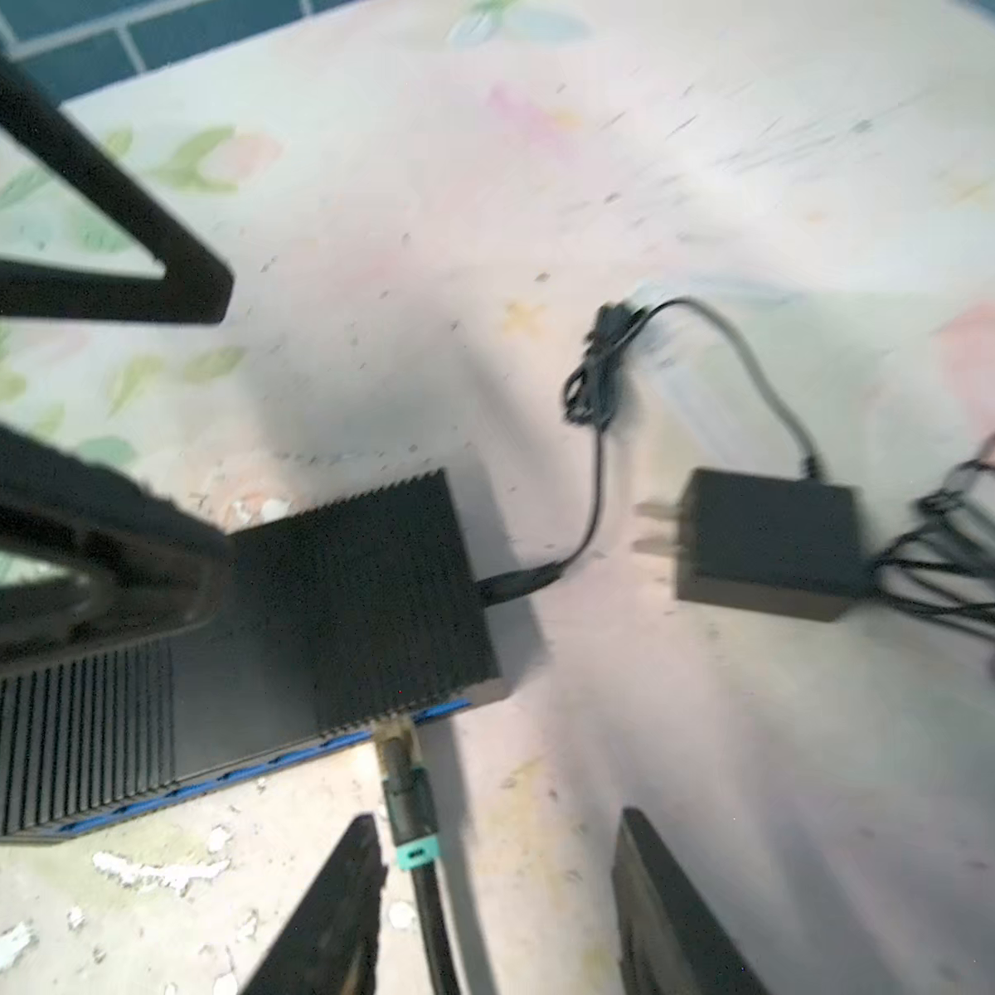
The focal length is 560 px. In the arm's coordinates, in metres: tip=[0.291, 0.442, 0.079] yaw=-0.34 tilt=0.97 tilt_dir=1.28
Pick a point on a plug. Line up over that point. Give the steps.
Plug: at (406, 793)
Where the gripper would land: (505, 844)
Offset right in the picture ≈ -0.025 m
Offset up in the picture ≈ 0.011 m
Picture right, in the arm's axes = (cos(yaw), sin(yaw)) = (cos(-0.34), sin(-0.34)) = (0.943, -0.333)
Picture up, in the arm's axes = (-sin(yaw), cos(yaw)) = (0.333, 0.943)
Move = offset right × picture right + offset up × picture up = -0.025 × (0.943, -0.333) + 0.011 × (0.333, 0.943) = (-0.020, 0.019) m
Target = tip + move = (0.291, 0.442) + (-0.020, 0.019) = (0.271, 0.461) m
Length of the move = √((-0.020)² + 0.019²) = 0.028 m
Lined up before moving (within 0.02 m)? 0.028 ≥ 0.02, so no
